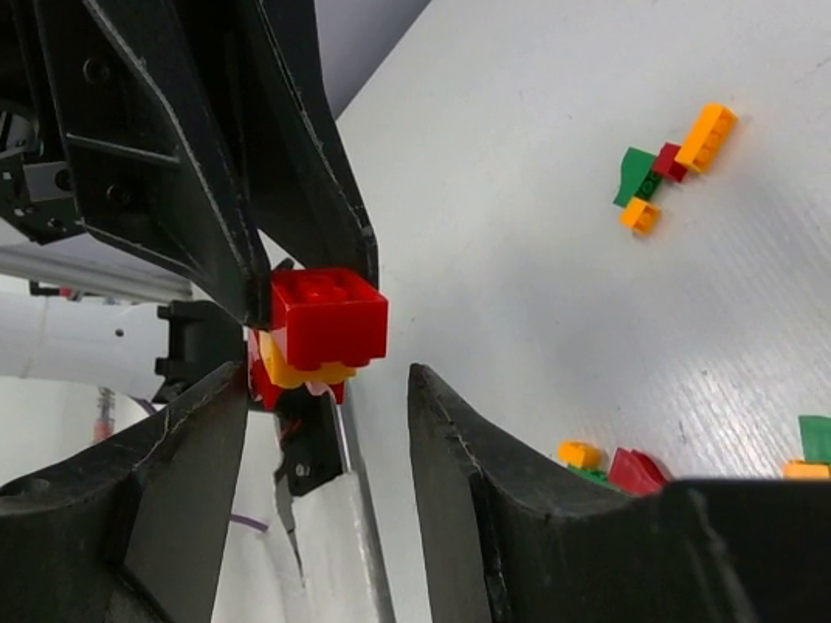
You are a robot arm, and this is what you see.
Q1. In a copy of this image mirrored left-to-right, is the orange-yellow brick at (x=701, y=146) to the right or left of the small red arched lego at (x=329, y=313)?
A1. left

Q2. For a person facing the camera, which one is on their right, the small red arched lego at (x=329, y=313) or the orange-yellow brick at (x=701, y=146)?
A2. the small red arched lego

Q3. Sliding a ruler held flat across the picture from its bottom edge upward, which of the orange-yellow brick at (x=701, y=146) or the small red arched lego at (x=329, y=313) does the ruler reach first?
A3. the small red arched lego

